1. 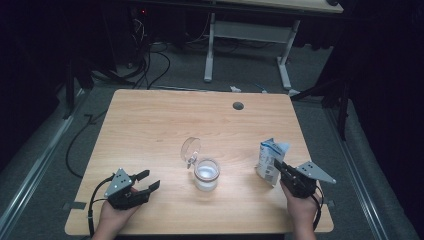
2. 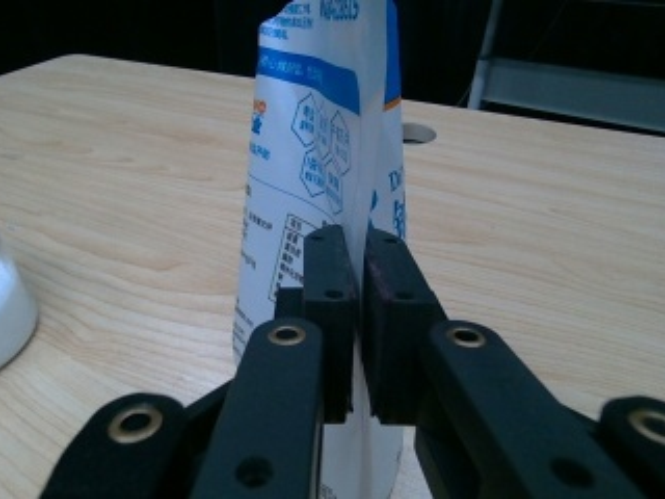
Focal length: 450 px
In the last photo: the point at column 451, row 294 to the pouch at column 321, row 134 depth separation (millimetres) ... 151
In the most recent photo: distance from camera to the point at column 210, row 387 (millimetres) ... 209
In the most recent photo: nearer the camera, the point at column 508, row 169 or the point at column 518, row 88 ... point at column 508, row 169
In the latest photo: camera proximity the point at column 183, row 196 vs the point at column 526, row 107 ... point at column 183, row 196
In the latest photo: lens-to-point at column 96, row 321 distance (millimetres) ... 240
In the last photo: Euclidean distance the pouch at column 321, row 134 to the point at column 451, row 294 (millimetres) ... 175
